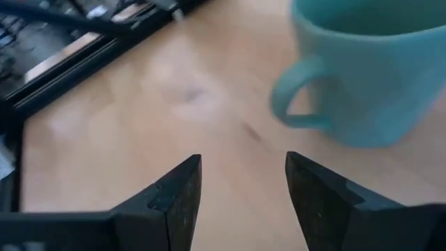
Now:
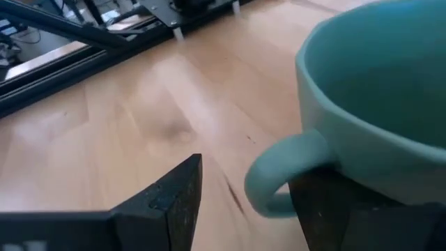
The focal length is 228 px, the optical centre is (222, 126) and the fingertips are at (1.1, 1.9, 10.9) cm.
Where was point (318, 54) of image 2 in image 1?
[310, 1]
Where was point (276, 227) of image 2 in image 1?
[297, 134]
